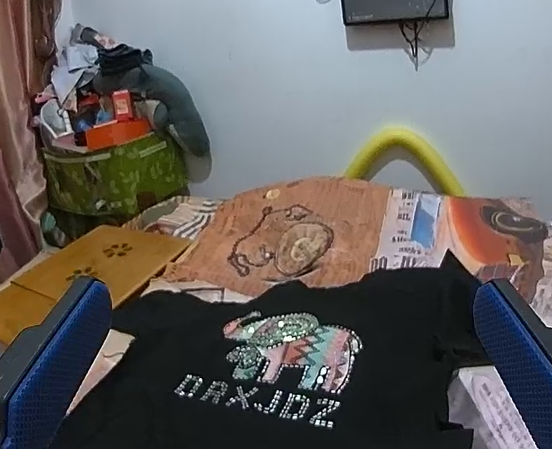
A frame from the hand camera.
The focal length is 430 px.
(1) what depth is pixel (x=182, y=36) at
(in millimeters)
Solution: 1817 mm
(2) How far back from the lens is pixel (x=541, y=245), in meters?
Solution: 0.696 m
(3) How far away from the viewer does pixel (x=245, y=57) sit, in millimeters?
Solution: 1740 mm
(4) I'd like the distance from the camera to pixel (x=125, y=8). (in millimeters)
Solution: 1872 mm
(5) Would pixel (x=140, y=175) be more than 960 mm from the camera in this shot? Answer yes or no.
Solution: yes
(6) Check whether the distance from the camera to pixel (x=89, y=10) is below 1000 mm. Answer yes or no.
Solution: no
